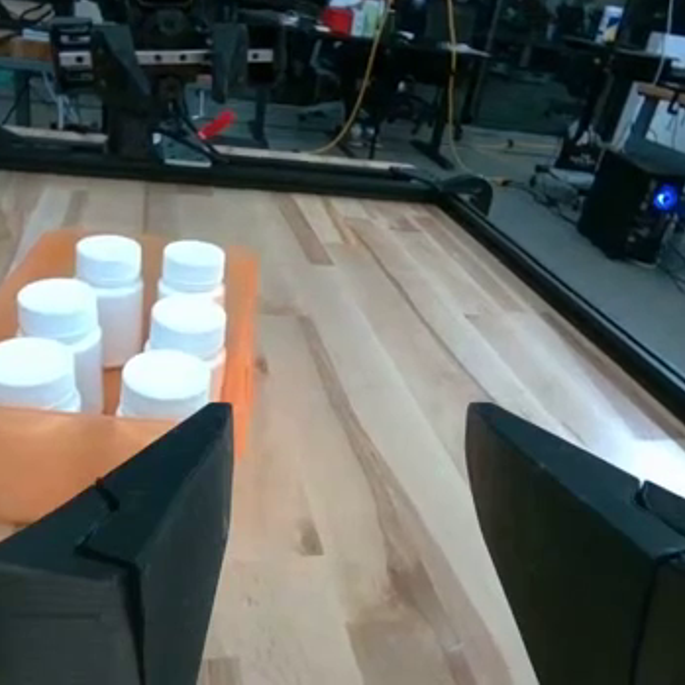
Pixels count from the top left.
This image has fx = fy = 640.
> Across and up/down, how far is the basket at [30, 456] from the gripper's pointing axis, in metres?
left by 0.113 m, then down by 0.071 m
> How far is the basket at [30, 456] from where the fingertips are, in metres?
0.173 m
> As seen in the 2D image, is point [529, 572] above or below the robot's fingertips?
below
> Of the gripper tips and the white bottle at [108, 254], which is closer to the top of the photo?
the white bottle at [108, 254]
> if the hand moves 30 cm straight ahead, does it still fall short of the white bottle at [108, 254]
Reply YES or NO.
NO
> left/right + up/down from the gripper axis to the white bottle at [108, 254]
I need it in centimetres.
left by 11.2 cm, then down by 2.3 cm
